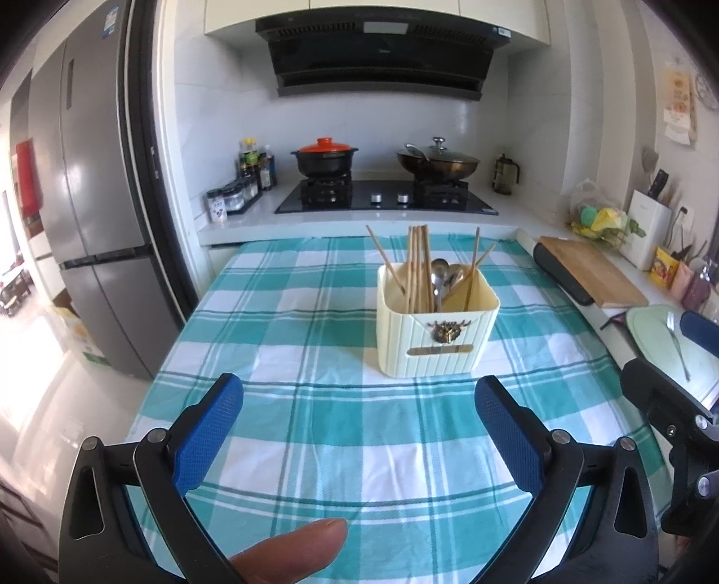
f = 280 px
The distance separating point column 281, row 137 and the cream ribbed utensil holder at column 437, row 335 is roughly 119.4 centimeters.
Relative to the camera, point column 281, row 137 is deeper than point column 455, row 408 by 75.9 centimeters.
The distance separating point column 455, row 408 and the teal checked tablecloth at column 341, row 431 is roughly 16.1 centimeters.
